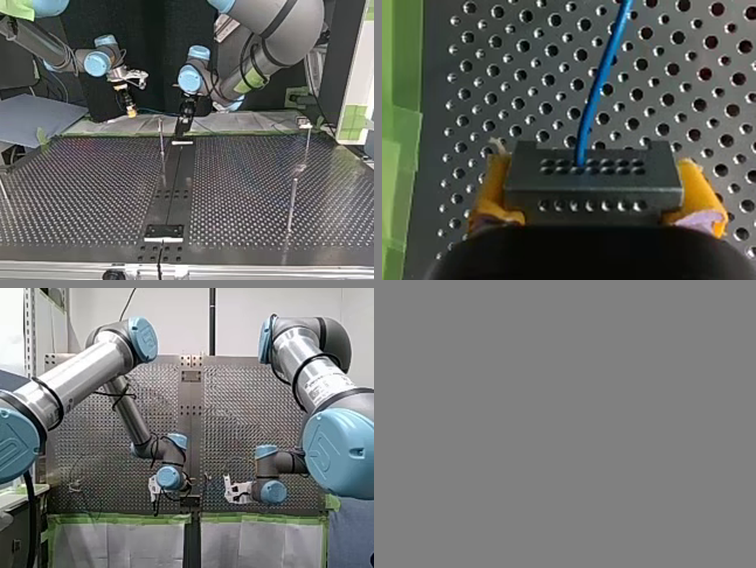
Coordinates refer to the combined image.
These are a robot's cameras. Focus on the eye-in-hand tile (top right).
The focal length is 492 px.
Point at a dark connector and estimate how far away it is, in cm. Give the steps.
Pixel: (594, 175)
Edges: (505, 183), (681, 183)
Span in the image = 681 - 505 = 176 px
Actual span: about 4.0 cm
Distance from the camera = focal length * actual span / span in the image = 492 * 4.0 / 176 = 11.2 cm
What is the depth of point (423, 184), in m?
0.369
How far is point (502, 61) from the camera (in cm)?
33.6
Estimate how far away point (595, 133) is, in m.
0.332
